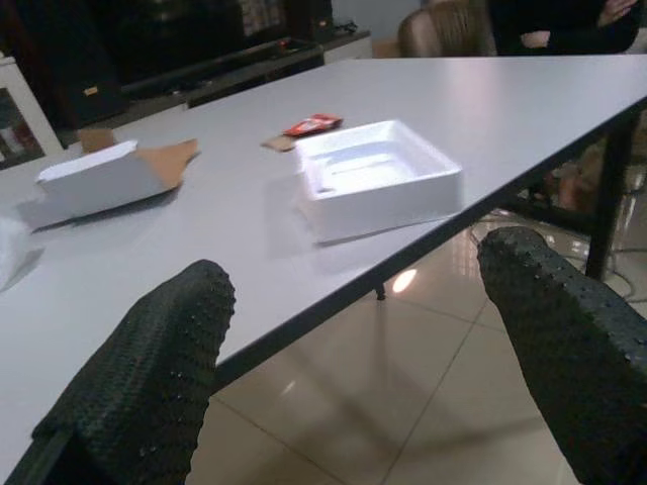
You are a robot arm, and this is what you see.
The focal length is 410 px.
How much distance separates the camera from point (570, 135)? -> 42.6 cm.
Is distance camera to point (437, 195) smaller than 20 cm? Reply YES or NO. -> NO.
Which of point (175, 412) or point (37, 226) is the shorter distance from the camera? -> Point (175, 412).
